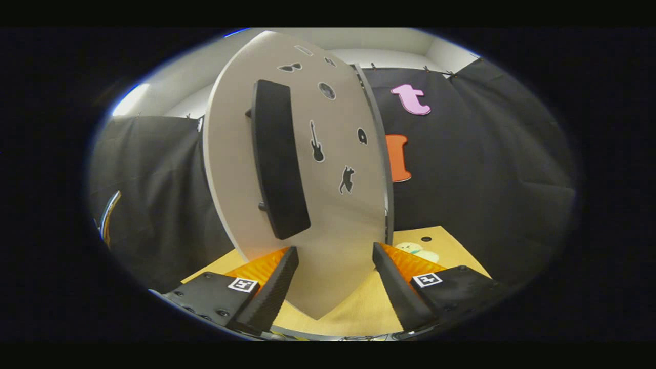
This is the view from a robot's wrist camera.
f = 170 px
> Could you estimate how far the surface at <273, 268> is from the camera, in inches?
About 4.1 in.
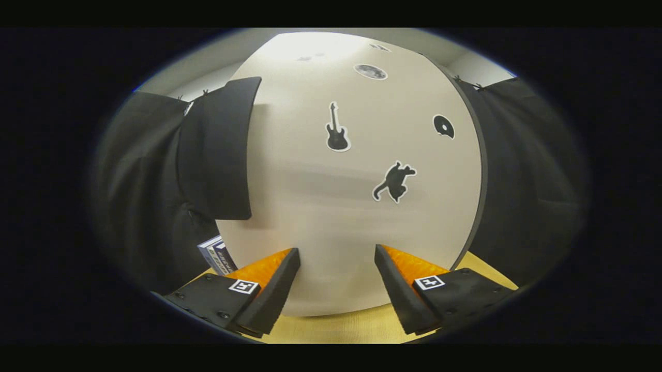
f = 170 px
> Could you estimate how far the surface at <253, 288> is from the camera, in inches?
About 2.7 in.
